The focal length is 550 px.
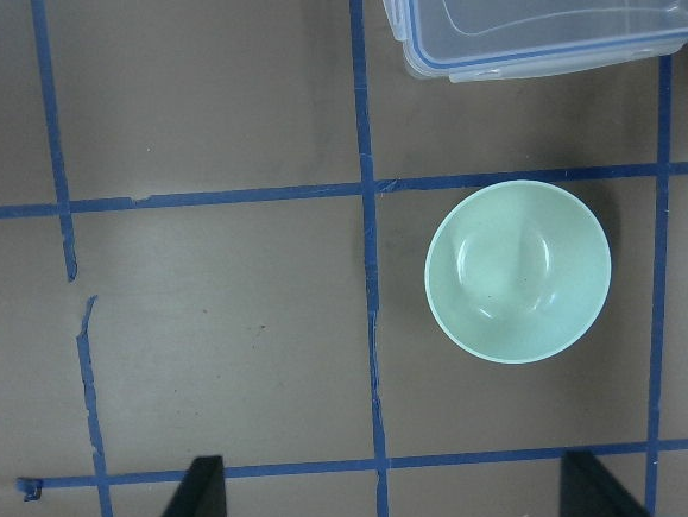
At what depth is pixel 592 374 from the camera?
467mm

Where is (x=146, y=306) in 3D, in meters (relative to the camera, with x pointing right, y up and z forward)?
(-0.163, -0.039, 0.458)

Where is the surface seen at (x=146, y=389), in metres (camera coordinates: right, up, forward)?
(-0.168, -0.111, 0.470)

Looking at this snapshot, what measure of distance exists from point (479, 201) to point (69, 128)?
1.063 ft

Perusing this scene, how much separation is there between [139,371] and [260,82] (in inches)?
10.17

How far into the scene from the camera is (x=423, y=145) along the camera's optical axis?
17.23 inches

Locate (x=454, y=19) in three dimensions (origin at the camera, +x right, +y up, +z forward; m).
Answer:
(0.069, 0.150, 0.349)

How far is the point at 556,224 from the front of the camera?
1.389 feet

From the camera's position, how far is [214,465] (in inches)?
5.48

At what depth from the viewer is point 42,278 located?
45.4 cm

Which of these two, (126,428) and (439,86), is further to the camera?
(126,428)

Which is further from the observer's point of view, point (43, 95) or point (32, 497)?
point (32, 497)

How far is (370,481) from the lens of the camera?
1.584ft

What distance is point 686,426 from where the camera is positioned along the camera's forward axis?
1.554 ft

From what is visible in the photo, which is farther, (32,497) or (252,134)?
(32,497)

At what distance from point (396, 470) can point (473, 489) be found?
7.1 centimetres

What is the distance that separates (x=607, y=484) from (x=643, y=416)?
41.1 cm

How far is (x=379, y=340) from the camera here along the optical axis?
0.46 meters

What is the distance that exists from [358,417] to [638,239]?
0.28 metres

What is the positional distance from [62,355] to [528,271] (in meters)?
0.39

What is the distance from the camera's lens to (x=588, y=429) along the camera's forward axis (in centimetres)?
47.4
